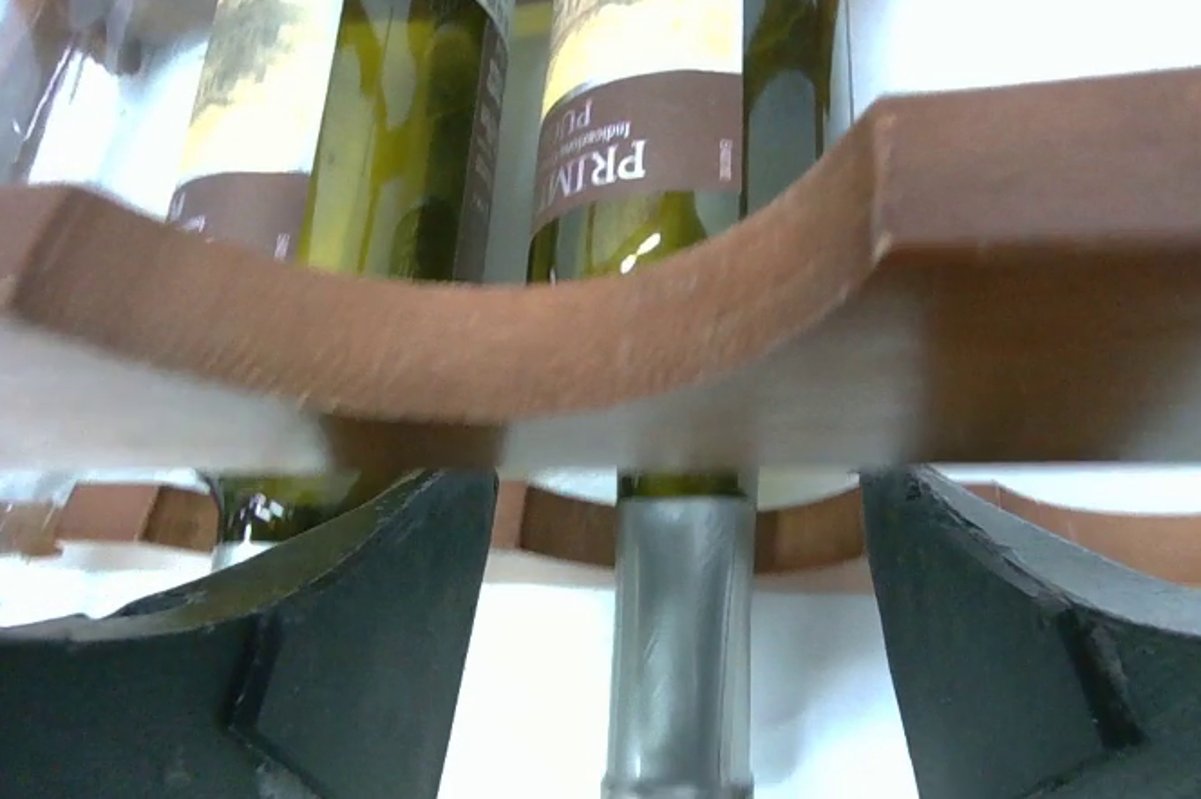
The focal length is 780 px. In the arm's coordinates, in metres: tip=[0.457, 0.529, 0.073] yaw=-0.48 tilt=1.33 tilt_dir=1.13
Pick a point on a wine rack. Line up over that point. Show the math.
Wine rack: pixel (1068, 275)
Going straight down, the gripper lands at: (680, 465)
Gap right in the picture ≈ 0.042 m
Gap up in the picture ≈ -0.022 m (measured in the arm's xy plane; from this camera angle, the point appears above the landing spot)
Picture right, in the arm's axes = (cos(yaw), sin(yaw)) = (cos(-0.48), sin(-0.48)) = (0.887, -0.462)
Picture up, in the arm's axes = (-sin(yaw), cos(yaw)) = (0.462, 0.887)
Move = gap right * picture right + gap up * picture up = 0.042 * (0.887, -0.462) + (-0.022) * (0.462, 0.887) = (0.027, -0.039) m
Goal = tip + move = (0.457, 0.529) + (0.027, -0.039) = (0.484, 0.490) m
Distance to move = sqrt(0.027^2 + (-0.039)^2) = 0.047 m
Lined up already (within 0.02 m)? 0.047 >= 0.02, so no
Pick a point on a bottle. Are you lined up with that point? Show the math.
Bottle: pixel (339, 158)
Going straight down, the gripper lands at: (680, 465)
Gap right in the picture ≈ -0.073 m
Gap up in the picture ≈ 0.067 m
Picture right, in the arm's axes = (cos(yaw), sin(yaw)) = (cos(-0.48), sin(-0.48)) = (0.887, -0.462)
Picture up, in the arm's axes = (-sin(yaw), cos(yaw)) = (0.462, 0.887)
Move = gap right * picture right + gap up * picture up = -0.073 * (0.887, -0.462) + 0.067 * (0.462, 0.887) = (-0.034, 0.093) m
Goal = tip + move = (0.457, 0.529) + (-0.034, 0.093) = (0.423, 0.622) m
Distance to move = sqrt((-0.034)^2 + 0.093^2) = 0.099 m
Lined up (within 0.02 m)? 0.099 >= 0.02, so no
